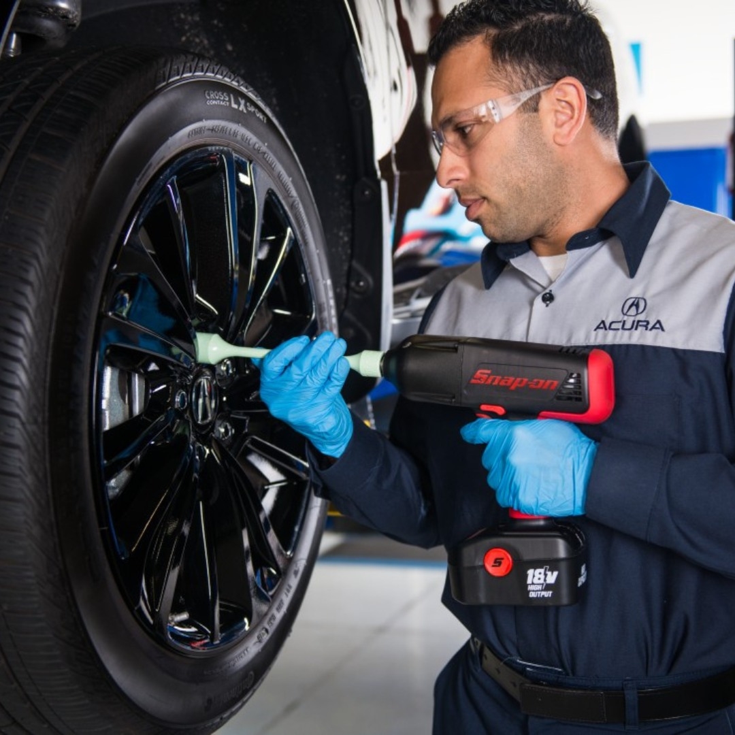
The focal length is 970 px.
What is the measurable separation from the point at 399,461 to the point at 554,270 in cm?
44

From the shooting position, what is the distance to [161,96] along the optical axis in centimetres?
131

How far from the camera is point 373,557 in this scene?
179 inches

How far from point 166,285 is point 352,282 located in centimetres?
85

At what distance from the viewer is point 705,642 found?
4.90ft

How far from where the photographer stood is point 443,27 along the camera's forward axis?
1735 millimetres

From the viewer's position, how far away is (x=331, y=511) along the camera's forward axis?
2258 millimetres

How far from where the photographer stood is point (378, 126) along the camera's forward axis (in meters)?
2.12

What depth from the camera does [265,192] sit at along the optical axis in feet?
5.37

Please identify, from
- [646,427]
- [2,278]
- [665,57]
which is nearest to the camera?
[2,278]

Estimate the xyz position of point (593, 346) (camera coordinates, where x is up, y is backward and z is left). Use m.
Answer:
(0.03, -1.56, -0.37)

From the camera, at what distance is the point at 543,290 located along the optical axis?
66.5 inches

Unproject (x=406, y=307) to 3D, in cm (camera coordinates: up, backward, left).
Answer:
(16, -254, -10)

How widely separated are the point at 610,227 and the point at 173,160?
716mm

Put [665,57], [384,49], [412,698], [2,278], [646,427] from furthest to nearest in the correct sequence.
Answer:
[665,57] → [412,698] → [384,49] → [646,427] → [2,278]

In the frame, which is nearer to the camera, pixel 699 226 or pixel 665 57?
pixel 699 226

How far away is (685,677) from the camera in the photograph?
5.00ft

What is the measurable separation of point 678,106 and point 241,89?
22.9 feet

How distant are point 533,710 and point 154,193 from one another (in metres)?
1.01

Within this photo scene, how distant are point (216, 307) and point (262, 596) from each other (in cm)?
50

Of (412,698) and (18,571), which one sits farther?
(412,698)

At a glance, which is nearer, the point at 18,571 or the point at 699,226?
the point at 18,571

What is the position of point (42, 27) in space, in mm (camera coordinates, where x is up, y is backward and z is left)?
(461, -1312, 441)
